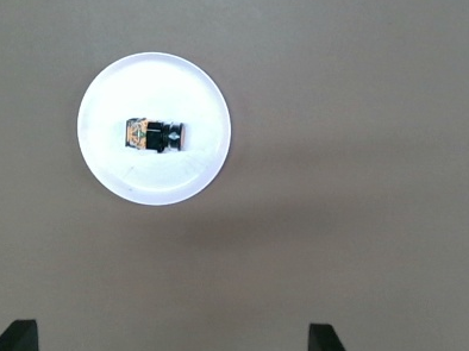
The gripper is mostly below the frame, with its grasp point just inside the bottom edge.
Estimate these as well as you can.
Q: lateral offset of the switch at (154,135) from the end effector's fingertips. (Unit: centimetres)
Answer: 5 left
Tell me whether the jaws would still fall short of the switch at (154,135) once pushed 77 centimetres along their axis. (Y/N)
Answer: N
